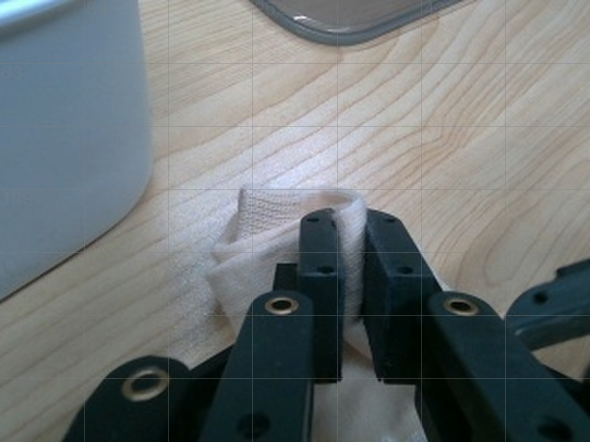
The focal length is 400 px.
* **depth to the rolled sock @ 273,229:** 0.097m
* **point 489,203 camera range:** 0.165m
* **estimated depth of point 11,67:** 0.064m
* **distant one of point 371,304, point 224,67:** Point 224,67
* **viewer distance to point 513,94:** 0.210m
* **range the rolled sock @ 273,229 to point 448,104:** 0.141m
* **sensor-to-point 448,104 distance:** 0.195m
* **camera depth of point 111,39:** 0.079m
